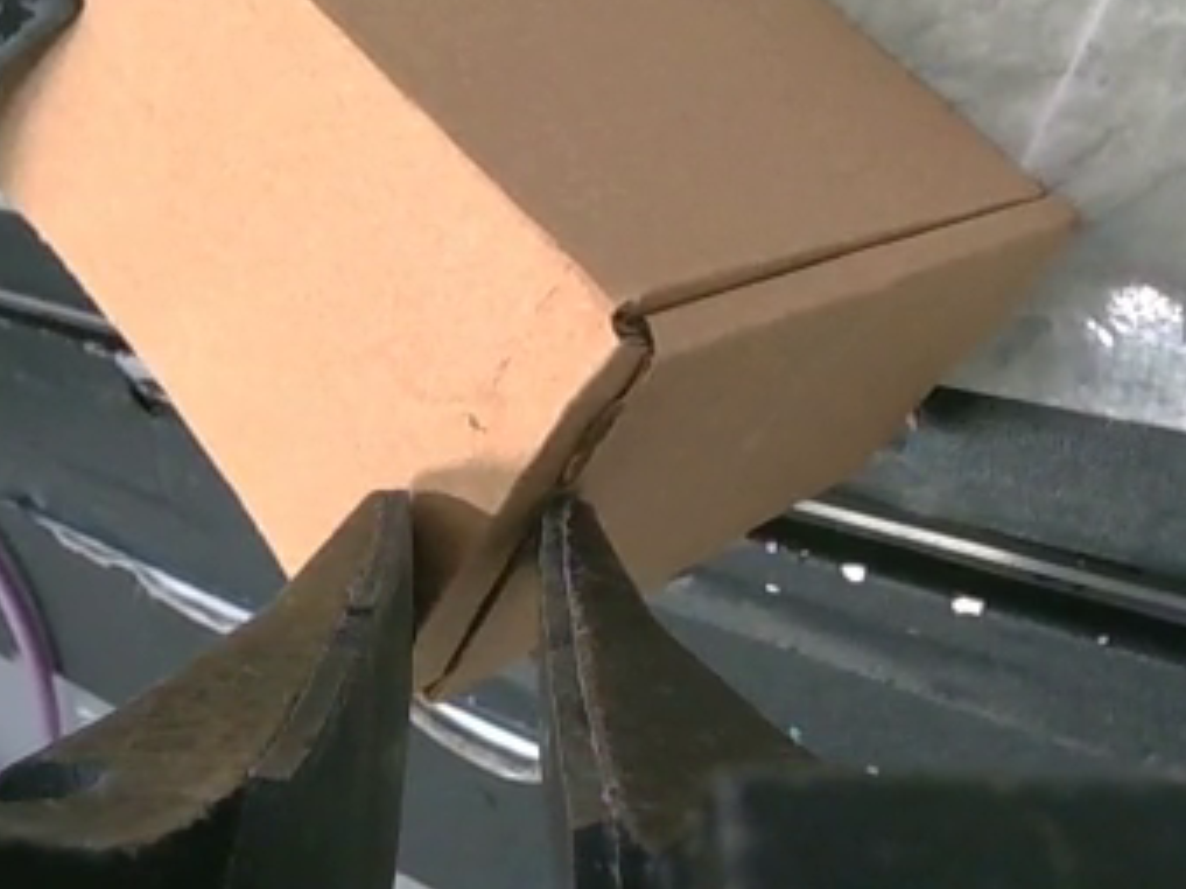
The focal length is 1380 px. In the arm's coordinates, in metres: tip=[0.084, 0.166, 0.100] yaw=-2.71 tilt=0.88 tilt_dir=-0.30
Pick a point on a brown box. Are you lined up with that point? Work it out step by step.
Brown box: pixel (481, 187)
Where the gripper would land if it went straight down: (477, 534)
Gap right in the picture ~ 0.002 m
Gap up in the picture ~ 0.038 m
Picture right, in the arm's axes = (cos(yaw), sin(yaw)) = (cos(-2.71), sin(-2.71)) = (-0.908, -0.418)
Picture up, in the arm's axes = (-sin(yaw), cos(yaw)) = (0.418, -0.908)
Move = gap right * picture right + gap up * picture up = 0.002 * (-0.908, -0.418) + 0.038 * (0.418, -0.908) = (0.014, -0.035) m
Goal = tip + move = (0.084, 0.166) + (0.014, -0.035) = (0.098, 0.131) m
Length of the move = sqrt(0.014**2 + (-0.035)**2) = 0.038 m
Lined up (within 0.02 m)? 0.038 >= 0.02, so no
